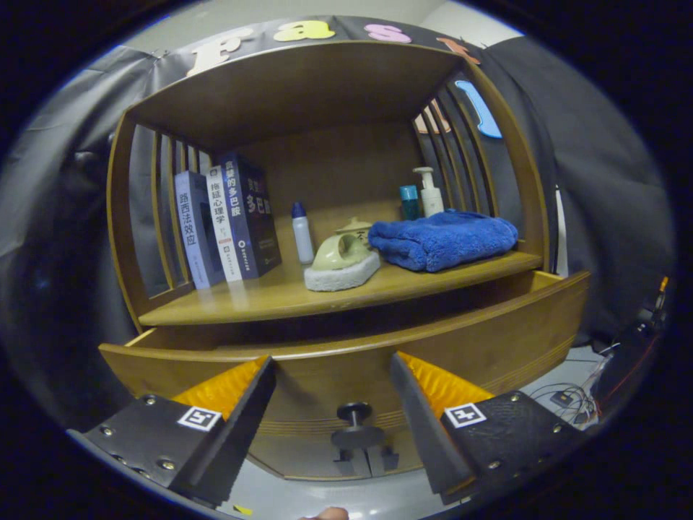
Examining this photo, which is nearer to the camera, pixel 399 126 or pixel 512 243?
pixel 512 243

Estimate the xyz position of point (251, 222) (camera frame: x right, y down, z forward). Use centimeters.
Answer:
(-17.4, -8.2, 40.8)

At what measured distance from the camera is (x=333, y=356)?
140 mm

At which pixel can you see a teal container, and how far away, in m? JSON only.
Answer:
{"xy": [410, 202], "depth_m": 0.472}

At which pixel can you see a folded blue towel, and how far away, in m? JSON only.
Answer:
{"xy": [445, 240], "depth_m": 0.239}

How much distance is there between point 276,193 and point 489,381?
1.870 feet

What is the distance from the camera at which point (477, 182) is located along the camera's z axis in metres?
0.35

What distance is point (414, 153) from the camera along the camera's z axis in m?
0.53

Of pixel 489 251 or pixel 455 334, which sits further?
pixel 489 251

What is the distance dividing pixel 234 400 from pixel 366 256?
0.24 m

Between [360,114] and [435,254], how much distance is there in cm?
44.9

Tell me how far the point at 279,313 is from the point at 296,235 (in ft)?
0.87

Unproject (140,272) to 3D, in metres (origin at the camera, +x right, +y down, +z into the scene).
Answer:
(-0.292, 0.016, 0.240)

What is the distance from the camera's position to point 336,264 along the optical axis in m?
0.26

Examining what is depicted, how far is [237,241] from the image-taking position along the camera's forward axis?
39.0cm

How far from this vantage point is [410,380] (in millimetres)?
103

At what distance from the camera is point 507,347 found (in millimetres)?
152

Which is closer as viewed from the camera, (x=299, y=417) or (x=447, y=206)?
(x=299, y=417)

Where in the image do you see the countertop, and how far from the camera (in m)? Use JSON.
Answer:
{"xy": [273, 296], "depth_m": 0.263}

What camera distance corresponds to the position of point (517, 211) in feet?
2.04

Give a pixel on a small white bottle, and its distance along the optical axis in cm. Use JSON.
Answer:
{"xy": [302, 233], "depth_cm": 44.9}
